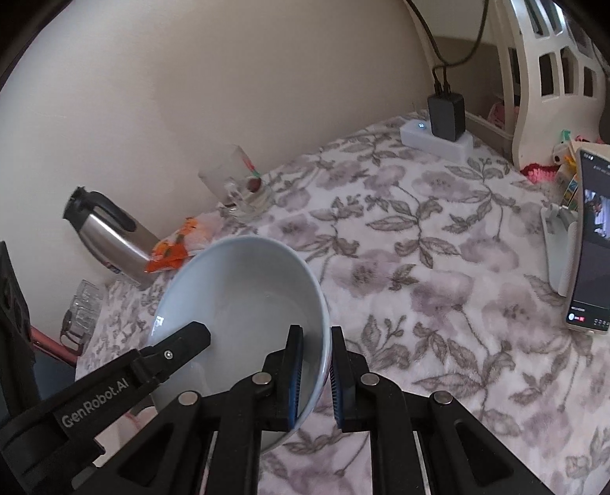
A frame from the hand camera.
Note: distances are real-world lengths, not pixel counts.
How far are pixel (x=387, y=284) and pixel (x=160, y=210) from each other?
About 21.6 inches.
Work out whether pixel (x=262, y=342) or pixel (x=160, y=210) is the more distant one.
Pixel (x=160, y=210).
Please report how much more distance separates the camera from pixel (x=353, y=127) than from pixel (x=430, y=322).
About 10.7 inches.
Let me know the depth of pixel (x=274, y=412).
About 2.4 inches.
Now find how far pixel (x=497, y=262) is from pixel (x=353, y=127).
About 15.6 inches.
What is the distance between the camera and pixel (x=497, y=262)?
About 7.3 inches.
